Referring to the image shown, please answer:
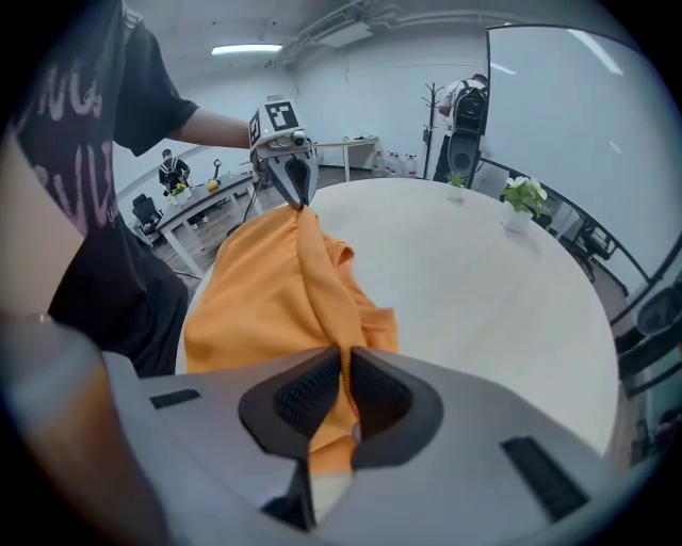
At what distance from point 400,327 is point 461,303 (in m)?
0.105

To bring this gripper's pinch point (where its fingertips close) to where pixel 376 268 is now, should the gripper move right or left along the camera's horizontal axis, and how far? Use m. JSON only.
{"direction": "right", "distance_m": 0.057}

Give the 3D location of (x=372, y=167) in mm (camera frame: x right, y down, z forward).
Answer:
(544, -2180, 3074)

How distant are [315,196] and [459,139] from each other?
1.665 metres

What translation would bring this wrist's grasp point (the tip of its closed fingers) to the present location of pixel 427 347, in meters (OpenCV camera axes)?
(0.103, 0.038, 0.062)

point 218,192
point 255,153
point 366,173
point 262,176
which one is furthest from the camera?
point 366,173

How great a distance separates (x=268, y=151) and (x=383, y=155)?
3.388 metres

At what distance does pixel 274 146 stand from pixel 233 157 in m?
4.140

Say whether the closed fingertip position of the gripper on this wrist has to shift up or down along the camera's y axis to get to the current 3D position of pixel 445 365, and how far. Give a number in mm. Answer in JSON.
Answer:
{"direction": "down", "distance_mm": 56}

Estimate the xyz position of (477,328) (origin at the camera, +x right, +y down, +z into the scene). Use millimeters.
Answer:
(176, 79, 174)

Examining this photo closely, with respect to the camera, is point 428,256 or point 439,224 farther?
point 439,224

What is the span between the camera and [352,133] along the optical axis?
9.621 ft

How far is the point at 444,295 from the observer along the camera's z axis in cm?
21.6

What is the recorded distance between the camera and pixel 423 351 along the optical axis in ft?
0.545

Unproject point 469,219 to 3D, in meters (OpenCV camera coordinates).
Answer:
(0.334, -0.139, 0.366)

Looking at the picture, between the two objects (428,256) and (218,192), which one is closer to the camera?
(428,256)

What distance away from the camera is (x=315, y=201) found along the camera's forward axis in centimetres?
49.4

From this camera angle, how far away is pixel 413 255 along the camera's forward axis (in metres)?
0.281

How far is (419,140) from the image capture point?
7.188ft

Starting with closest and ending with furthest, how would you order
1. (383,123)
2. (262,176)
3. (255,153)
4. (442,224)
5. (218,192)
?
(255,153) → (262,176) → (442,224) → (218,192) → (383,123)

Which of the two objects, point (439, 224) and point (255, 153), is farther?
point (439, 224)

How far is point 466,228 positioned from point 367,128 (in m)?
3.636

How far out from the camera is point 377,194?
1.633ft

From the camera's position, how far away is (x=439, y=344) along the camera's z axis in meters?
0.169

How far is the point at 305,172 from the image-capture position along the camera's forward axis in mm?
274

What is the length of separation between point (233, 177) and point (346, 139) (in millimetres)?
2744

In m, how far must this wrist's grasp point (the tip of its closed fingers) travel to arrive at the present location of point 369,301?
0.113
